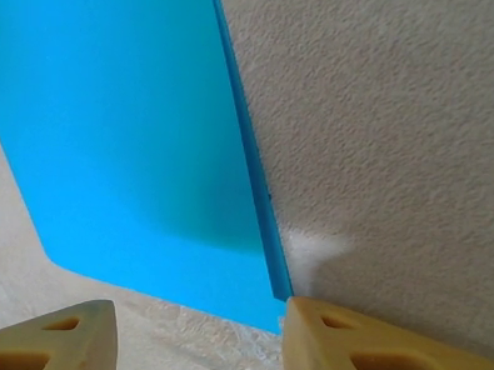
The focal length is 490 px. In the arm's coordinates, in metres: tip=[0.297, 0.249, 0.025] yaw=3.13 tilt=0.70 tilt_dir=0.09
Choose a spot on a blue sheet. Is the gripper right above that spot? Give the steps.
Blue sheet: at (85, 8)
Spot straight below the gripper: (246, 278)
Offset right in the image ≈ -0.043 m
Offset up in the image ≈ 0.050 m
Image right, in the arm's axes = (cos(yaw), sin(yaw)) = (cos(3.13), sin(3.13)) = (-1.000, 0.012)
Image up, in the arm's axes = (-sin(yaw), cos(yaw)) = (-0.012, -1.000)
Move = offset right · image right + offset up · image up = -0.043 · (-1.000, 0.012) + 0.050 · (-0.012, -1.000) = (0.042, -0.051) m
New position = tip + move = (0.297, 0.249) + (0.042, -0.051) = (0.339, 0.198) m
Distance to move = √(0.042² + (-0.051)²) = 0.066 m
Lined up (within 0.02 m)? 0.066 ≥ 0.02, so no
